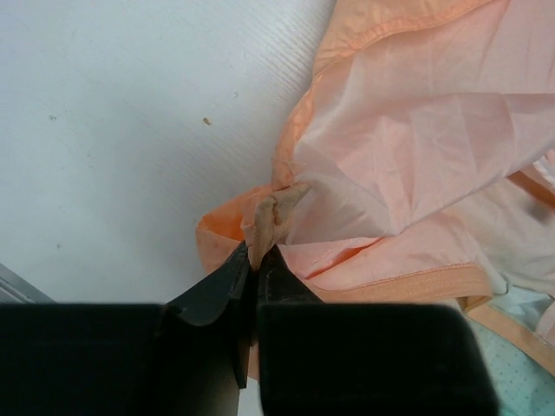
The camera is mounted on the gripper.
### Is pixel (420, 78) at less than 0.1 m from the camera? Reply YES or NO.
NO.

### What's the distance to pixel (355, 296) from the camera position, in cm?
25.2 cm.

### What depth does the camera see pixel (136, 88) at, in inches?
10.1 in.

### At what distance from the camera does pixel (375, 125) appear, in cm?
22.5 cm.

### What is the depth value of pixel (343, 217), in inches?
8.8 in.

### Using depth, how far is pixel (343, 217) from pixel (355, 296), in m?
0.068 m.

